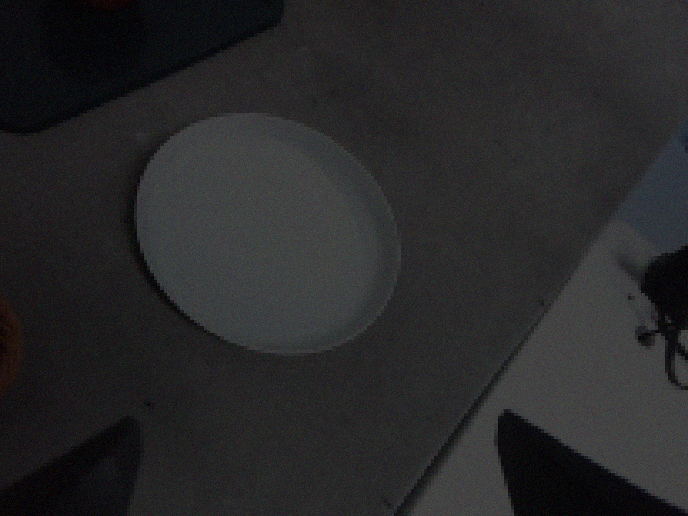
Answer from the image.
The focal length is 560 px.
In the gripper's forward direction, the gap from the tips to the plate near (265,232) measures 28.2 cm.
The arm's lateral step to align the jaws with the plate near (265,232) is 4.0 cm left.
